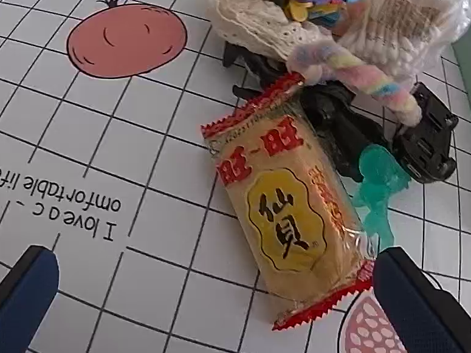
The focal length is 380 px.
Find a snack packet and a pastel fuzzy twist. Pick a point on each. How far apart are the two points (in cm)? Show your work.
Snack packet: at (301, 225), depth: about 13.0 cm
Pastel fuzzy twist: at (321, 61), depth: about 15.1 cm
Offset in the image plane: about 6.6 cm
Depth offset = 15.1 - 13.0 = 2.1 cm
Total distance = sqrt(offset in the image plane^2 + depth offset^2) = sqrt(6.6^2 + 2.1^2) = 6.9 cm
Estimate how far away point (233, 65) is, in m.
0.195
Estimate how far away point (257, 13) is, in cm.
16.8
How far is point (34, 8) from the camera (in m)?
0.197
